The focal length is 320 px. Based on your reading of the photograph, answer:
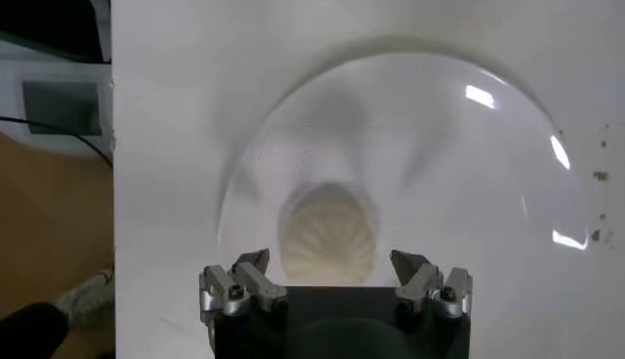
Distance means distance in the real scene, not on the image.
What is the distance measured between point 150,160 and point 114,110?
52 mm

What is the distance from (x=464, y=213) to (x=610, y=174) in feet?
0.484

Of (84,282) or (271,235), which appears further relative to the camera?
(84,282)

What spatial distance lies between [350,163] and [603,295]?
0.918ft

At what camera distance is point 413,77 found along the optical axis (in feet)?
0.889

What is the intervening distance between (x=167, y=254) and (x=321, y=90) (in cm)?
19.6

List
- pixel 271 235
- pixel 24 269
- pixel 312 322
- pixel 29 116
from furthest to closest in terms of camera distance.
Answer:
pixel 24 269 → pixel 29 116 → pixel 271 235 → pixel 312 322

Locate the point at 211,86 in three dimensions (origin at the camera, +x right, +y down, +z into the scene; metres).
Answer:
(-0.090, -0.082, 0.275)

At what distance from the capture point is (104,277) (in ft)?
3.060

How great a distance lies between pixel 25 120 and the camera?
0.770m

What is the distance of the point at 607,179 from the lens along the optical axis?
30.1 cm

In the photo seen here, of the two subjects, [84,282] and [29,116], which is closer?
[29,116]

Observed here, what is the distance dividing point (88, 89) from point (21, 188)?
0.381 m

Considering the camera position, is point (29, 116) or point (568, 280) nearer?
point (568, 280)

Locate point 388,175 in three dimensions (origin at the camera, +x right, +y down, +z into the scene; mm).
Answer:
(64, -5, 285)

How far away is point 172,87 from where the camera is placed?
10.75 inches

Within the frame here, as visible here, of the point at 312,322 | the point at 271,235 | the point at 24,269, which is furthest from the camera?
the point at 24,269

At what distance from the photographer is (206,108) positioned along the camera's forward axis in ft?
0.904

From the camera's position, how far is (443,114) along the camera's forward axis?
0.280m

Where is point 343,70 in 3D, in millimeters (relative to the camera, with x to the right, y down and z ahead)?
(23, -92, 265)

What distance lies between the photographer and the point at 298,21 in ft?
0.903

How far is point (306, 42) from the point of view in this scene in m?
0.277

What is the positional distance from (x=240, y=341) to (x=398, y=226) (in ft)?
0.637
